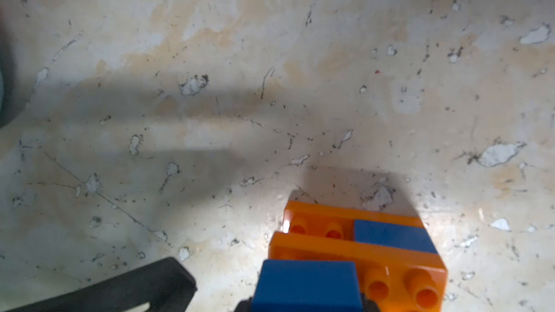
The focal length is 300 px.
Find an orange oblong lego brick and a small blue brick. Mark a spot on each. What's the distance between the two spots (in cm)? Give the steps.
Orange oblong lego brick: at (401, 277), depth ≈ 10.5 cm
Small blue brick: at (409, 238), depth ≈ 12.0 cm
Offset in the image plane ≈ 1.2 cm
Depth offset = 12.0 - 10.5 = 1.5 cm
Straight-line distance = sqrt(offset in the image plane^2 + depth offset^2) = sqrt(1.2^2 + 1.5^2) = 1.9 cm
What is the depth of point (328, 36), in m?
0.13
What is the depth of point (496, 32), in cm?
11.8
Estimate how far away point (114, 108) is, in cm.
14.5
